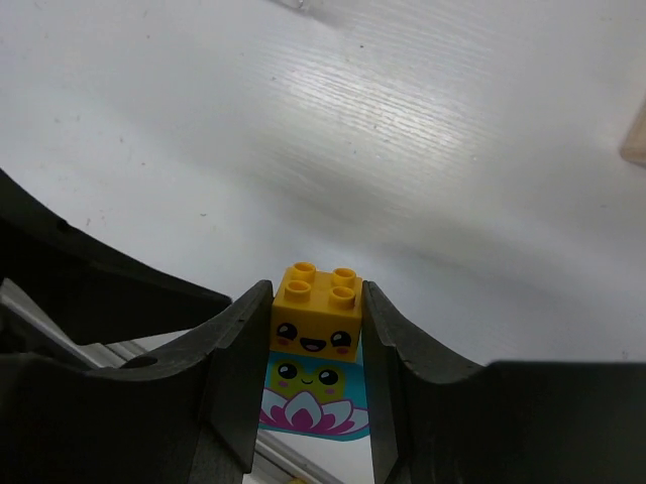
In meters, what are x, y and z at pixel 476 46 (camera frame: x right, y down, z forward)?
(0.081, -0.108, 0.220)

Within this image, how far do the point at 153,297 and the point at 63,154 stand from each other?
0.257m

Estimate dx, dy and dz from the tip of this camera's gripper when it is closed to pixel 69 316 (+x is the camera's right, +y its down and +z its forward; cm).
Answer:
(-11.0, 1.5, 2.4)

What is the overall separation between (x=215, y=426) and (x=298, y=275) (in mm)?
77

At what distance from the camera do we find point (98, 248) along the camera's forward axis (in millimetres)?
165

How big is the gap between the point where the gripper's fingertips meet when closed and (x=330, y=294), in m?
0.012

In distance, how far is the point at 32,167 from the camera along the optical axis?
369 mm

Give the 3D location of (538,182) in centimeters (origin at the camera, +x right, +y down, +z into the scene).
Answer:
(11.6, -3.2, 22.2)

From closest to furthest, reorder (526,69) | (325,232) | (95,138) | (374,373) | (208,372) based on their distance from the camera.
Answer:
(208,372) < (374,373) < (526,69) < (325,232) < (95,138)

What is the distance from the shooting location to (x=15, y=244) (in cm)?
14.4

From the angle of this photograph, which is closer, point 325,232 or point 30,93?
point 325,232

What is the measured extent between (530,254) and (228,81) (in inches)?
9.05

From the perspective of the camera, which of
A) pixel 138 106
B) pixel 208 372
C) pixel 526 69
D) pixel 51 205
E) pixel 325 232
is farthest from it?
pixel 51 205

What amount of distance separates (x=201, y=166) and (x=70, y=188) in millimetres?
149

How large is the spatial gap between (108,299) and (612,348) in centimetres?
26.6

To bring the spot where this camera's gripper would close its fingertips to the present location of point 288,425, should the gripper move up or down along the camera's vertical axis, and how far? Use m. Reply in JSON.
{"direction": "down", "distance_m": 0.053}

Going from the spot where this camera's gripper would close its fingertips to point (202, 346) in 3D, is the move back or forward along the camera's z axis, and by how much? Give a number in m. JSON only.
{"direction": "back", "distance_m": 0.064}

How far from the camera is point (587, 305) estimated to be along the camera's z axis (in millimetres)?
225

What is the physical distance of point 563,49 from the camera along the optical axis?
206 millimetres

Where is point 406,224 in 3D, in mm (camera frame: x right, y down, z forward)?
(47, -9, 253)

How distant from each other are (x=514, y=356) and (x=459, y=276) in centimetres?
6.0

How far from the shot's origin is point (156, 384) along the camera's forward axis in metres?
0.052

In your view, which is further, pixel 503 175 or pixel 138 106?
pixel 138 106

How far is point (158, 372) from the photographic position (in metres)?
0.064

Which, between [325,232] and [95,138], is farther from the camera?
[95,138]

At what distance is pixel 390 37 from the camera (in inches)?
9.28

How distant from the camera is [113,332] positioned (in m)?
0.186
